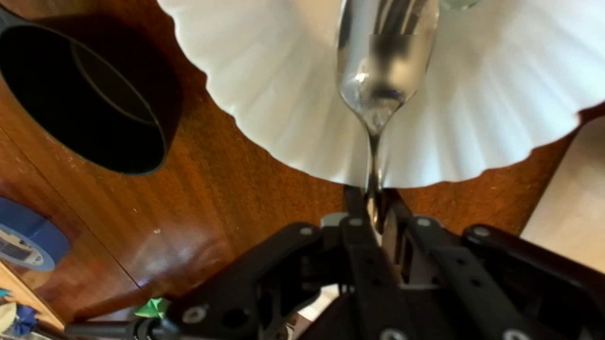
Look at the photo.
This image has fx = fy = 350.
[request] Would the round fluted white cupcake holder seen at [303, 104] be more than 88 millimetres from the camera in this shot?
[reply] yes
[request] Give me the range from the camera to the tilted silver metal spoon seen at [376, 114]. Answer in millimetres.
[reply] About 145 millimetres.
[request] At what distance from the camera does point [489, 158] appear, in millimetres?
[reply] 139 millimetres or so.
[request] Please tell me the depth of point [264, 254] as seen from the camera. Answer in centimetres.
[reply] It's about 10.6 centimetres away.
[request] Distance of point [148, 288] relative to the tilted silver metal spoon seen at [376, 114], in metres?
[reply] That's roughly 0.432 metres.
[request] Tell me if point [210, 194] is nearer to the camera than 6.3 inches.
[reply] no
